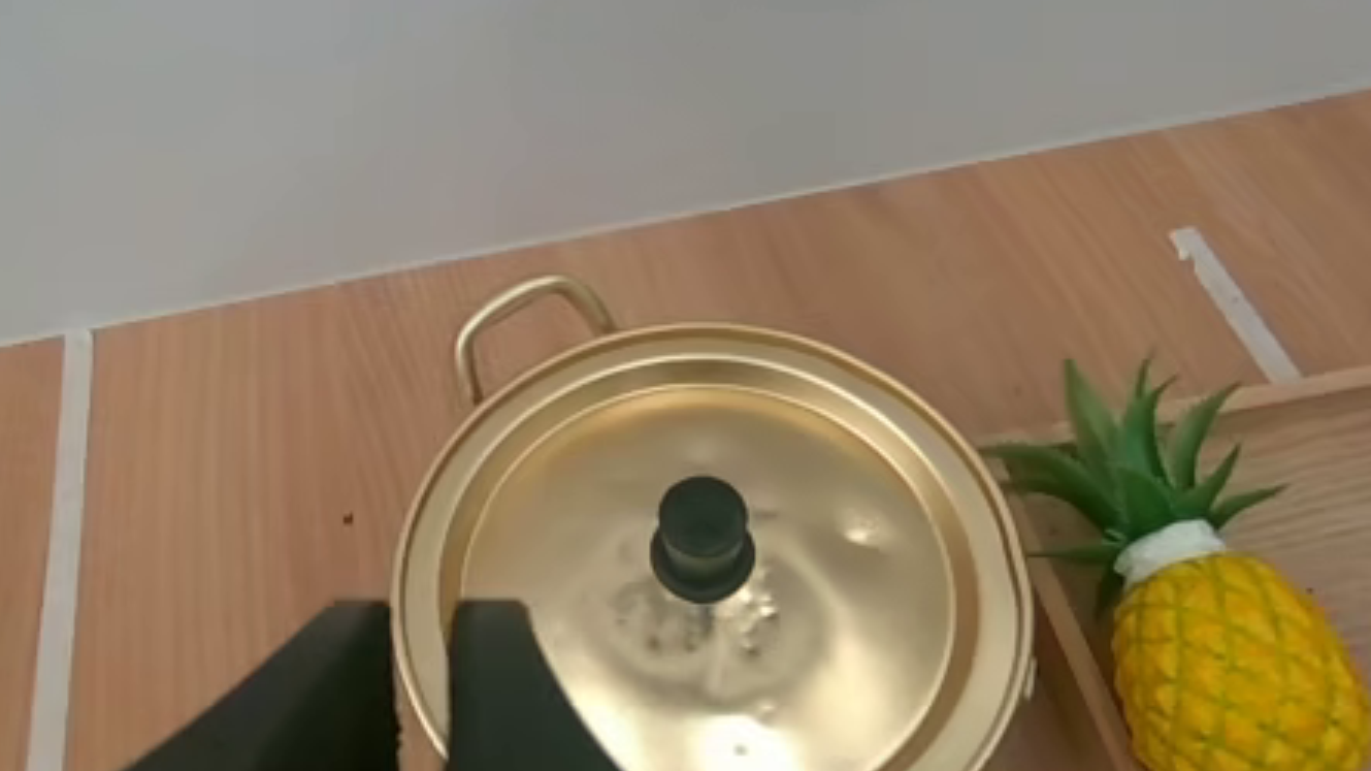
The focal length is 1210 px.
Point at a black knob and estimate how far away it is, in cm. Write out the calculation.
Position in the image: (707, 537)
Edge pixels: (702, 475), (702, 605)
Apparent size = 605 - 475 = 130 px
True size ≈ 3.5 cm
Depth = focal length · true size / apparent size = 1210 · 3.5 / 130 = 32.6 cm
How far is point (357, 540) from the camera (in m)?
0.426
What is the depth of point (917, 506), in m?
0.336
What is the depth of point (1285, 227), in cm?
47.5
